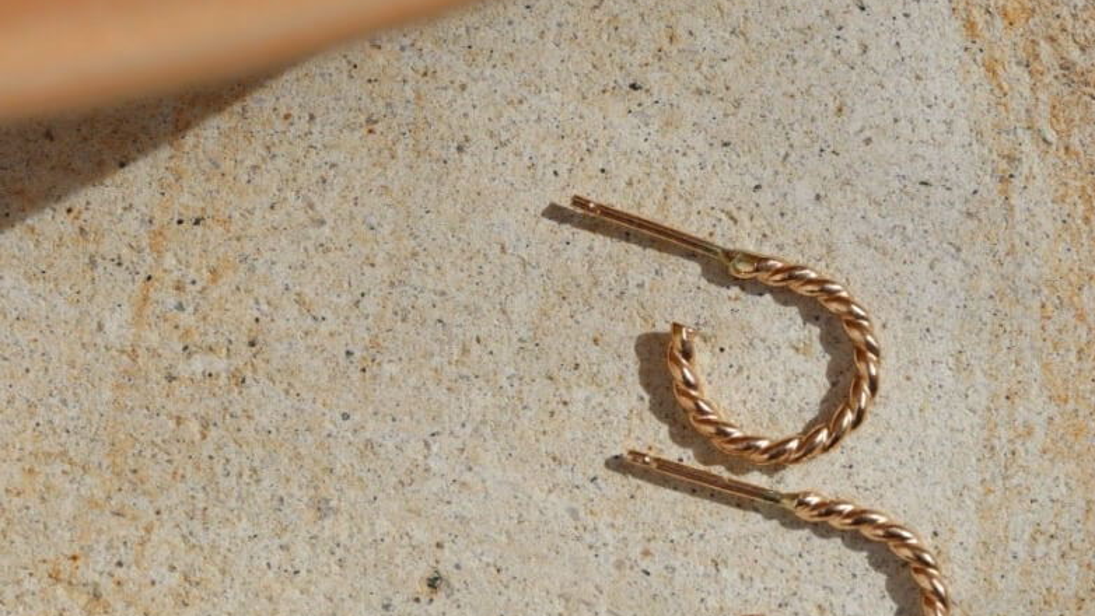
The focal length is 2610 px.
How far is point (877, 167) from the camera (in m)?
0.156
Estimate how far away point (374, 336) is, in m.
0.153
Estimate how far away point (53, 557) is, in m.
0.149
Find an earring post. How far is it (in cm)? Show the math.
Location: (705, 478)
Edges: (621, 455), (786, 501)
Size in pixels = sqrt((786 - 621)**2 + (501 - 455)**2) = 171 px
Actual size ~ 1.0 cm
Distance = focal length * actual size / size in pixels = 2610 * 1.0 / 171 = 15.3 cm
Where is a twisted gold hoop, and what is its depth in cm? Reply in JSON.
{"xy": [842, 521], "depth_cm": 15.2}
